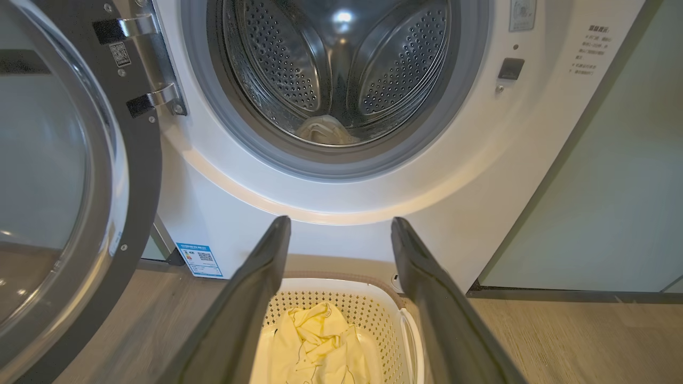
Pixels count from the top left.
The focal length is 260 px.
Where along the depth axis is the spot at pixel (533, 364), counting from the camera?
roughly 485 mm
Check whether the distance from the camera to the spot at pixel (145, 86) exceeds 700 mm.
no
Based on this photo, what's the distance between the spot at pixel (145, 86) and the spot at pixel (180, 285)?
roughly 495 mm
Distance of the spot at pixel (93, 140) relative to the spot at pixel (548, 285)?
roughly 735 mm
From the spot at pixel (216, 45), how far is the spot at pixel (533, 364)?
roughly 745 mm
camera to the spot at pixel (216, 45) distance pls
roughly 300 mm
